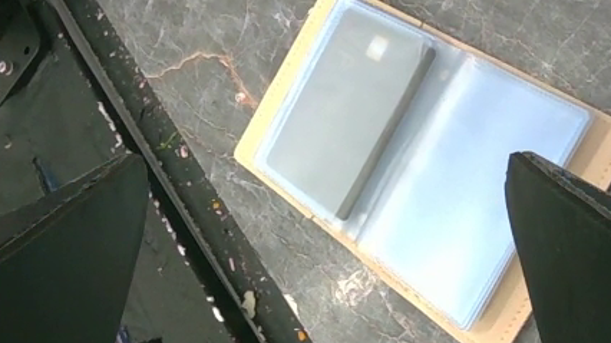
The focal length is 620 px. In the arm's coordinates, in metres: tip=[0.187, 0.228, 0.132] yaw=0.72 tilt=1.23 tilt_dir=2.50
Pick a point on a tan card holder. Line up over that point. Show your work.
Tan card holder: pixel (605, 145)
Where the gripper would land: (474, 206)
Gap right in the image ≈ 0.050 m
Gap up in the image ≈ 0.020 m
Image right, in the arm's axes = (cos(yaw), sin(yaw)) = (cos(0.72), sin(0.72)) = (0.752, 0.659)
Image up, in the arm's axes = (-sin(yaw), cos(yaw)) = (-0.659, 0.752)
Move = gap right × image right + gap up × image up = 0.050 × (0.752, 0.659) + 0.020 × (-0.659, 0.752) = (0.024, 0.048) m
New position = tip + move = (0.187, 0.228) + (0.024, 0.048) = (0.211, 0.276) m
Length of the move = √(0.024² + 0.048²) = 0.054 m
Lined up before the move (within 0.02 m)? 0.054 ≥ 0.02, so no
